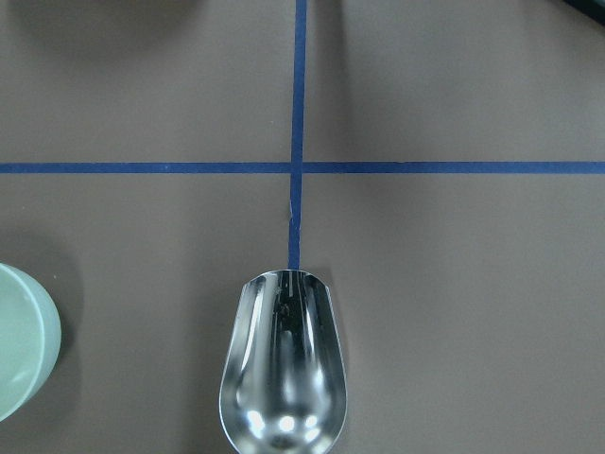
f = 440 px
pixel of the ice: not in frame
